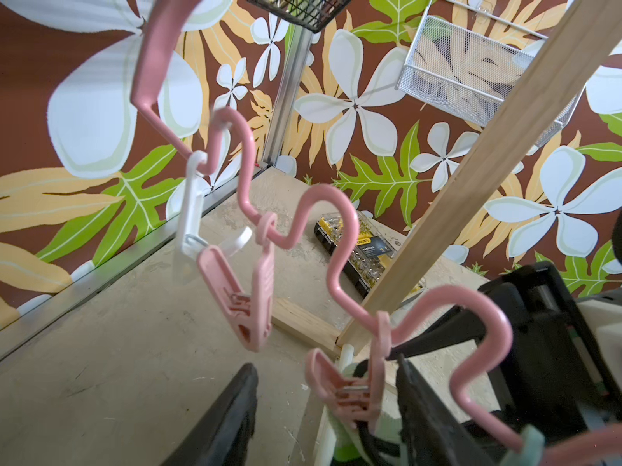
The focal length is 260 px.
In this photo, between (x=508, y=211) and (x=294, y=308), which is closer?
(x=294, y=308)

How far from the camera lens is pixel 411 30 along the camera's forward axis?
0.49 meters

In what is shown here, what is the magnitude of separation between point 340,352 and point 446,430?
0.862ft

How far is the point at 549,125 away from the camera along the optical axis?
14.0cm

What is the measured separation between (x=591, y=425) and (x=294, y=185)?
1.784ft

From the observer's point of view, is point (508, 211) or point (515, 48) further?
point (508, 211)

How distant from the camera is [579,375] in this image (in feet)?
0.38

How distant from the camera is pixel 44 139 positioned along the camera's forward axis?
214mm

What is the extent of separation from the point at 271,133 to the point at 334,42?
0.760ft

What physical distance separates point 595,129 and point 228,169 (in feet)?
2.36

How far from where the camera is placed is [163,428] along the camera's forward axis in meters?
0.22

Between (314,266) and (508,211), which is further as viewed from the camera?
(508,211)

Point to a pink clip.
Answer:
(347, 397)

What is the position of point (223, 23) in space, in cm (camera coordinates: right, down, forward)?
(-10.8, -24.6, 33.2)

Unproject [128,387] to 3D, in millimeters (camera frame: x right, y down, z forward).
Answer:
(-150, 120, 231)

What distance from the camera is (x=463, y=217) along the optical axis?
0.18 metres

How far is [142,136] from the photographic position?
29.7cm

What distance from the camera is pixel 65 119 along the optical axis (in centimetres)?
22.1
